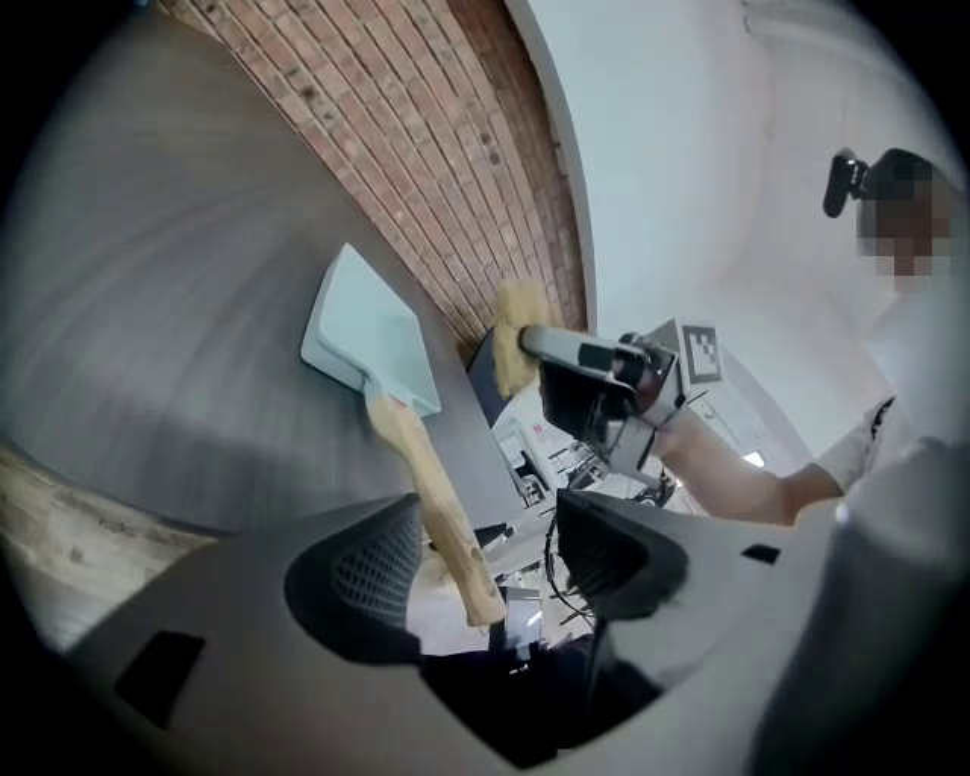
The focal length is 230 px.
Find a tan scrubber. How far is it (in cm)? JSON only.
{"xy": [523, 305], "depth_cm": 18.4}
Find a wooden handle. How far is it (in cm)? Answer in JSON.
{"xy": [396, 422], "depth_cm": 15.0}
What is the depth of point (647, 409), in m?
0.148
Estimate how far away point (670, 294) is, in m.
1.193
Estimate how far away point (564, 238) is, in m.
0.850
